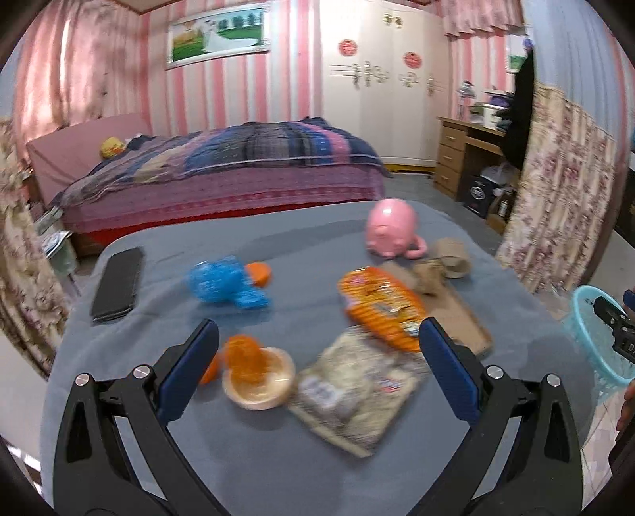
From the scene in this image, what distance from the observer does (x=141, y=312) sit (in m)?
0.25

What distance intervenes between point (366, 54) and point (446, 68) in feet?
3.46

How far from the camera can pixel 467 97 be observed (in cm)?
170.5

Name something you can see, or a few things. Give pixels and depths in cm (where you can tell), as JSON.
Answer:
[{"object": "brown paper cup", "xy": [453, 258], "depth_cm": 30.4}, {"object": "grey-white wrapper", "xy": [353, 393], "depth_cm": 18.4}, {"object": "pink pig toy", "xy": [391, 228], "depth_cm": 33.7}, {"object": "grey table", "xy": [277, 468]}, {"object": "basket", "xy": [595, 341]}, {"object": "bed", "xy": [222, 175], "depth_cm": 109.6}]

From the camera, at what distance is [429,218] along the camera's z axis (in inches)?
18.44

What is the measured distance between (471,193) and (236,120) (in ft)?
8.99

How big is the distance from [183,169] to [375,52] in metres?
2.29

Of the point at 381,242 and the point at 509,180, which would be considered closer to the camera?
the point at 381,242

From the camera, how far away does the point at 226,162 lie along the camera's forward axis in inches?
42.67

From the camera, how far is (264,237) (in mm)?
383

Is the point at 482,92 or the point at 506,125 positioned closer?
the point at 506,125

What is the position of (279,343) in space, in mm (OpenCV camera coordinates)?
(-39, 94, 239)

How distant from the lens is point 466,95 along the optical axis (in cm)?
164.1

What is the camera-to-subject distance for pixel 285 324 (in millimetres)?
262

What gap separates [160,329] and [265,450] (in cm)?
18.8

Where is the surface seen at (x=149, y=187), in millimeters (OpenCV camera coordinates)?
(-880, -343, 1032)

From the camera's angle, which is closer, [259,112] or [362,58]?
[362,58]

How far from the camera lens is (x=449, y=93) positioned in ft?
7.19
